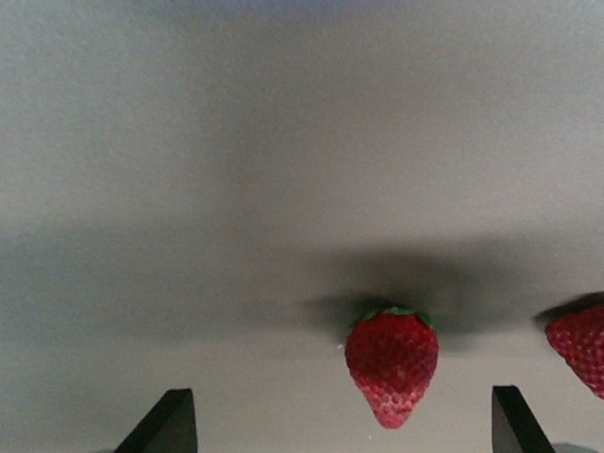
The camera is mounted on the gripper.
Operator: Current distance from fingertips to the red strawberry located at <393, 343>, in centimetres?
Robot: 2.4 centimetres
